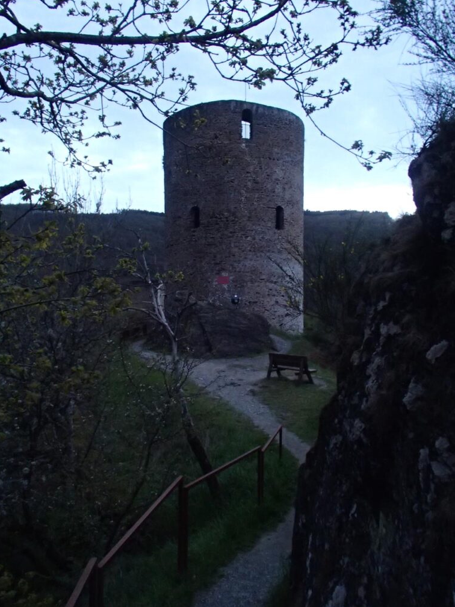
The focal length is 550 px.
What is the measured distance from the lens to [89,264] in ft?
24.1

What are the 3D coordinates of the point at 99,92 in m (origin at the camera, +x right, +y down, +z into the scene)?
(-1.02, -1.68, 4.35)

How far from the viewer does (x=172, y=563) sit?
4.90 meters

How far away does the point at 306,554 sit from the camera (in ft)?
12.1

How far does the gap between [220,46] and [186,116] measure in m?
14.7

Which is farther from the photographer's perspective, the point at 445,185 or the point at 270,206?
the point at 270,206

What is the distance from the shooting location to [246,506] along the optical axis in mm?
5989

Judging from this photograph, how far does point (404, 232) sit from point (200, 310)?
539 inches

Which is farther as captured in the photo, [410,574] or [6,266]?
[6,266]

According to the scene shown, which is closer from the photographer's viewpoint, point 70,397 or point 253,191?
point 70,397

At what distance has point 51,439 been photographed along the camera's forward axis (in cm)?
654

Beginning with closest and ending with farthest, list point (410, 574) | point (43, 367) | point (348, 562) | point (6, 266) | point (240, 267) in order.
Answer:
point (410, 574)
point (348, 562)
point (43, 367)
point (6, 266)
point (240, 267)

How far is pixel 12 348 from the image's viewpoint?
6314 mm

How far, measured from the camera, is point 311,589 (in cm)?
333

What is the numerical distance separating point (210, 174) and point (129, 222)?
29763mm

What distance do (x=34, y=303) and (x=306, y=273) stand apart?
27.2 feet

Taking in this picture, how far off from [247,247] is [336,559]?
15368 millimetres

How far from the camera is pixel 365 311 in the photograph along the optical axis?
152 inches

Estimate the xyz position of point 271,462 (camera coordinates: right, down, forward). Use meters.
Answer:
(0.58, 2.11, 7.24)

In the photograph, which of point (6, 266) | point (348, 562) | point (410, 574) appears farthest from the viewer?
point (6, 266)

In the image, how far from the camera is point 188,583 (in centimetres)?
437

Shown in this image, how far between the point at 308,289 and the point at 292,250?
7771 millimetres

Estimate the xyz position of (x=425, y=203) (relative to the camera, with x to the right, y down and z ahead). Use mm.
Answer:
(1223, -620, 3377)
